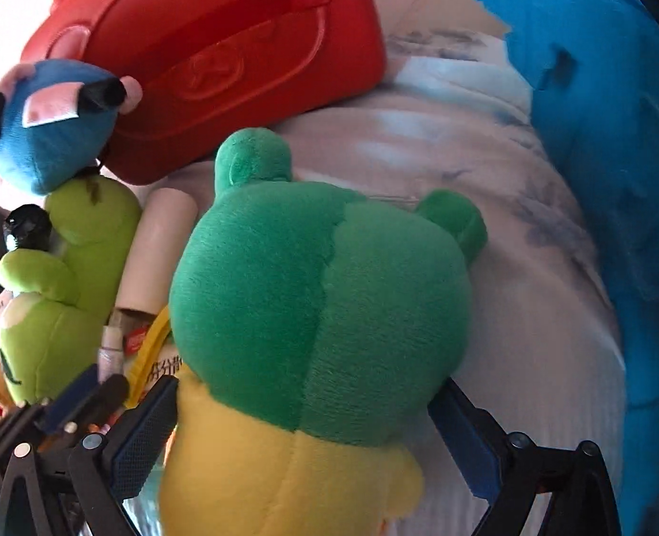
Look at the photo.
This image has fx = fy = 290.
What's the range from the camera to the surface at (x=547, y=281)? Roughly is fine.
The surface at (x=547, y=281) sits about 0.13 meters away.

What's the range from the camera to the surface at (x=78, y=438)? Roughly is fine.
The surface at (x=78, y=438) sits about 0.08 meters away.

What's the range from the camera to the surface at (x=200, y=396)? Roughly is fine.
The surface at (x=200, y=396) sits about 0.08 meters away.

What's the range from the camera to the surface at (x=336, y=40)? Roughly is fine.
The surface at (x=336, y=40) sits about 0.17 meters away.

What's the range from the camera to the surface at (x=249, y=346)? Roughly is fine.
The surface at (x=249, y=346) sits about 0.07 meters away.

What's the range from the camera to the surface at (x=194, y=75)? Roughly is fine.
The surface at (x=194, y=75) sits about 0.17 meters away.

